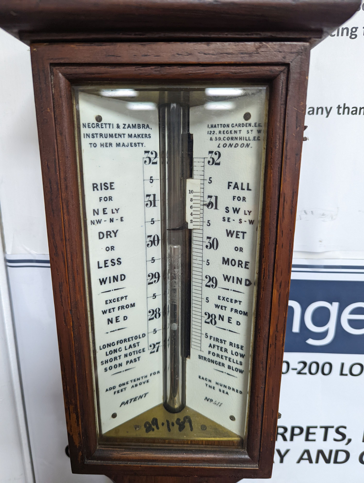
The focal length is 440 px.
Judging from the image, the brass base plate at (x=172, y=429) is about 95 millimeters long.
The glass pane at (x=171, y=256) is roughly 111 millimeters across.
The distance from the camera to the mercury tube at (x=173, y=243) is 301 millimeters.
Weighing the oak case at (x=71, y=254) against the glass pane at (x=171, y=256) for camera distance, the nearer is the oak case.
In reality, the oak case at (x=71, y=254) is 138 millimeters wide.
